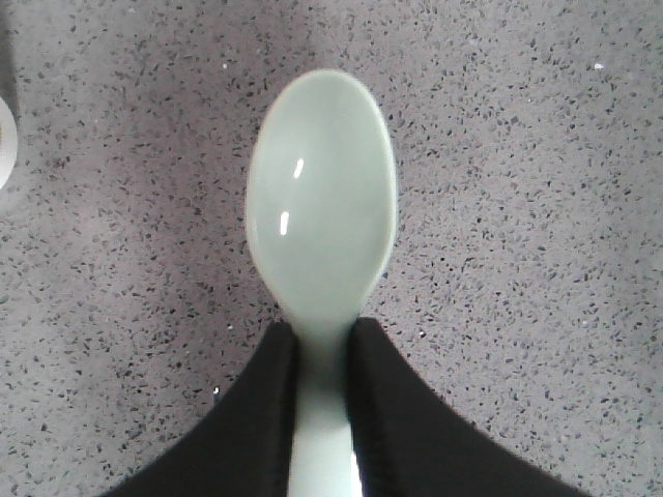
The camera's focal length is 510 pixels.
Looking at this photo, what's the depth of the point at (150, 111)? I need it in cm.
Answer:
20.8 cm
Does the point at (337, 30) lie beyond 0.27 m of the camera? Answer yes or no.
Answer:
no
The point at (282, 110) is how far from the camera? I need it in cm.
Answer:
13.3 cm
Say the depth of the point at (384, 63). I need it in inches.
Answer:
8.4 in
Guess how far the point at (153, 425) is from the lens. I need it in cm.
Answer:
20.4 cm
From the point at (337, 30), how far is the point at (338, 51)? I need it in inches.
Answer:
0.3 in
